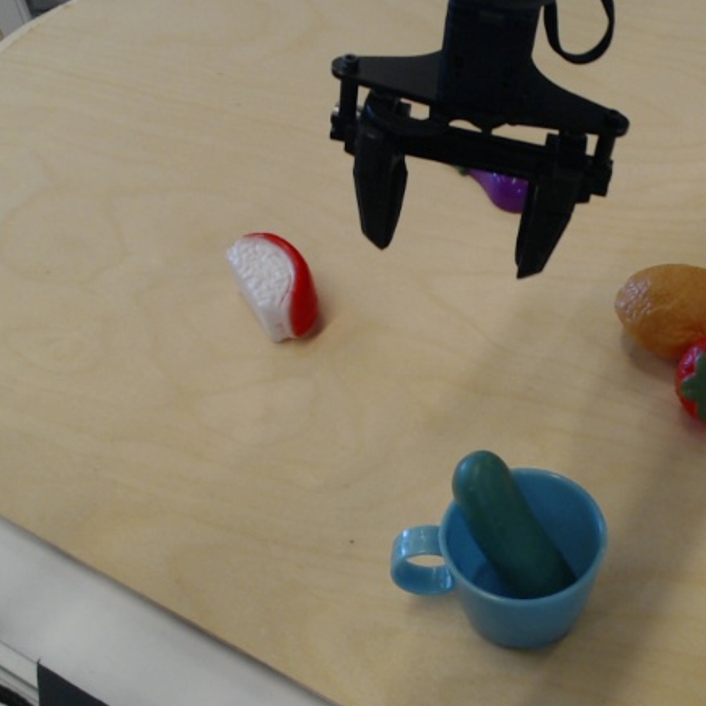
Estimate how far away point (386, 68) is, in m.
0.342
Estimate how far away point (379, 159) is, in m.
0.347
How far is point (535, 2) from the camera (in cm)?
29.9
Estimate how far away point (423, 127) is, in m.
0.353
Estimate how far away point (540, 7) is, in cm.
30.1
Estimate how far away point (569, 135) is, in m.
0.351
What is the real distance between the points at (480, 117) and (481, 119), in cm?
0.1
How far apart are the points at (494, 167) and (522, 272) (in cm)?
4.3
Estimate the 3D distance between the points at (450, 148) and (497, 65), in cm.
4.1
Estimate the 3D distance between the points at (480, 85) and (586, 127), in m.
0.039
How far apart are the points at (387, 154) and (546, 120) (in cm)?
5.7
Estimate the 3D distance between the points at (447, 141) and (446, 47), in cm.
3.8
